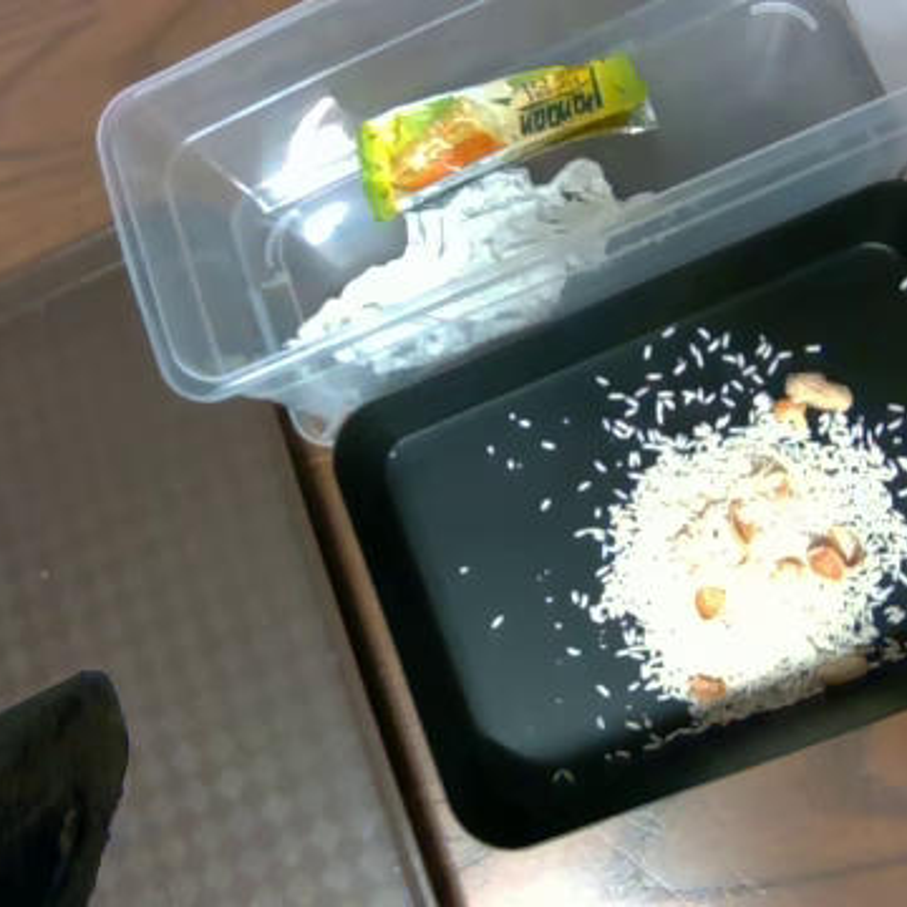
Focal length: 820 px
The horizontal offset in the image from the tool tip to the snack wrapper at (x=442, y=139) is 0.036 m to the left.
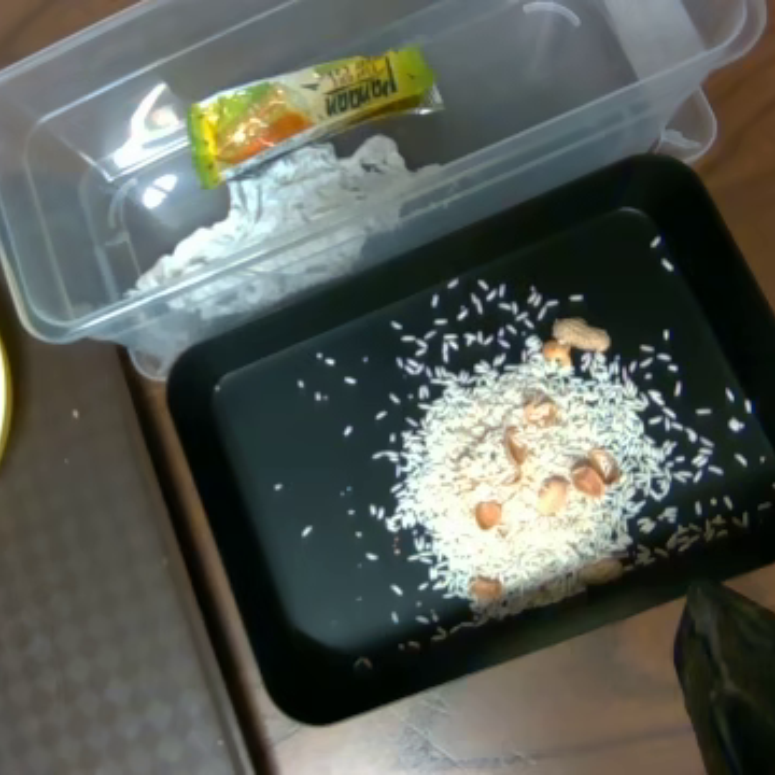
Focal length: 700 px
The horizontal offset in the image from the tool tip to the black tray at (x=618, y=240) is 0.150 m to the right.
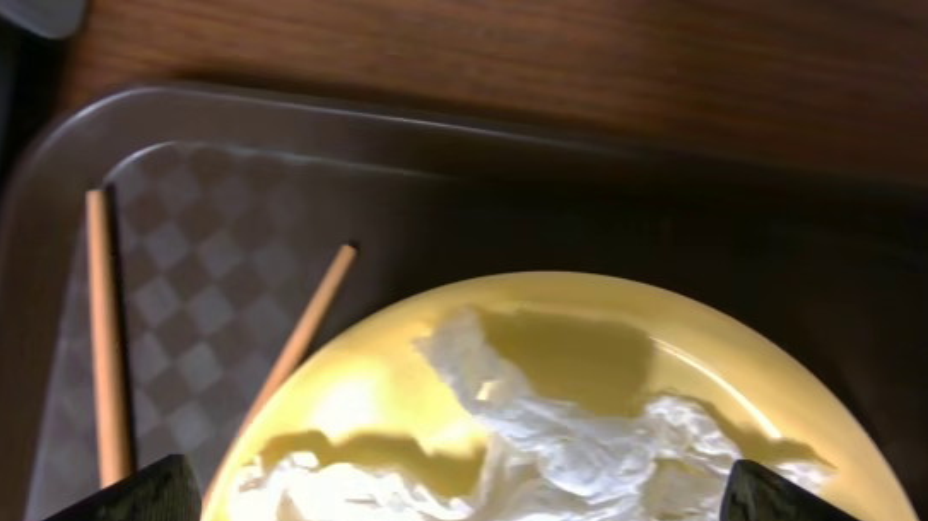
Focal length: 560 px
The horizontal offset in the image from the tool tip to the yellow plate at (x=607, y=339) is 0.042 m to the right.
